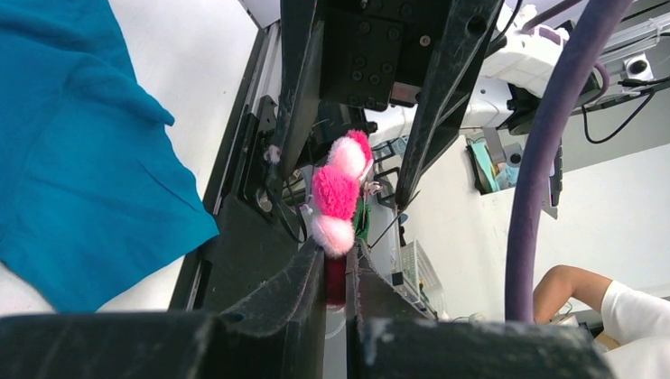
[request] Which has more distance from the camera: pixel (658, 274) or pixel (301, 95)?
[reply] Pixel (658, 274)
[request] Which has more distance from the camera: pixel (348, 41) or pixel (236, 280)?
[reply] Pixel (236, 280)
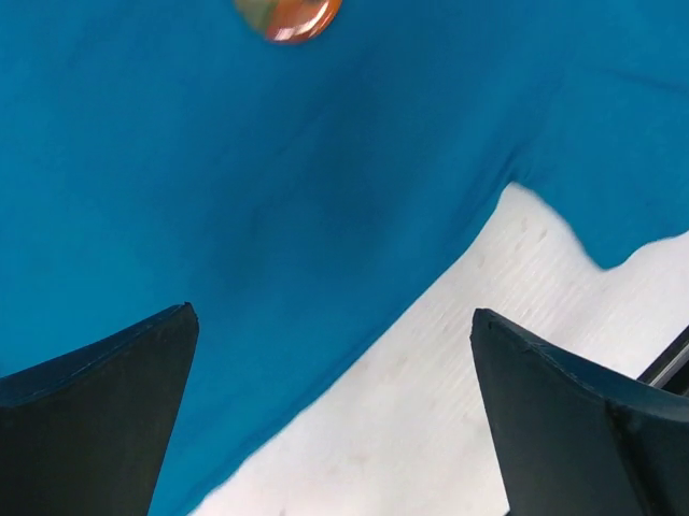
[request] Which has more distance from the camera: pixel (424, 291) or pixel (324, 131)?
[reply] Pixel (424, 291)
